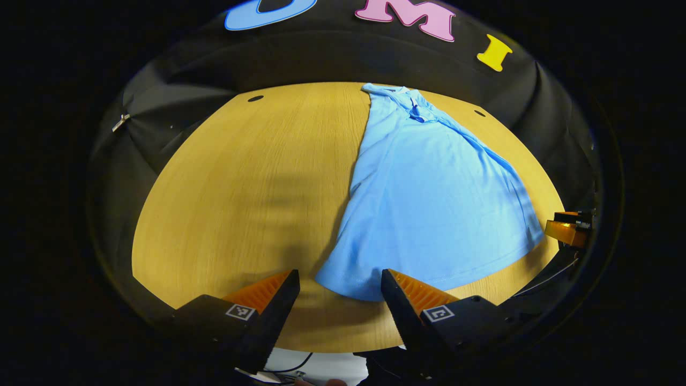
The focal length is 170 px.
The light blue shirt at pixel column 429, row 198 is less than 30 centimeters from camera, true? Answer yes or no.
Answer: yes
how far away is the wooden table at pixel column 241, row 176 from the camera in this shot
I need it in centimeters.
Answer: 21.3 centimeters
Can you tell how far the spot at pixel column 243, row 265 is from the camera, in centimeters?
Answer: 14.2 centimeters
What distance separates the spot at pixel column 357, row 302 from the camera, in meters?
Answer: 0.128 meters
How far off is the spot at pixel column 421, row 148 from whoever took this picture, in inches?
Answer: 9.6 inches
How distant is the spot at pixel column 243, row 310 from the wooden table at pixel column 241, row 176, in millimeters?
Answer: 204 millimeters
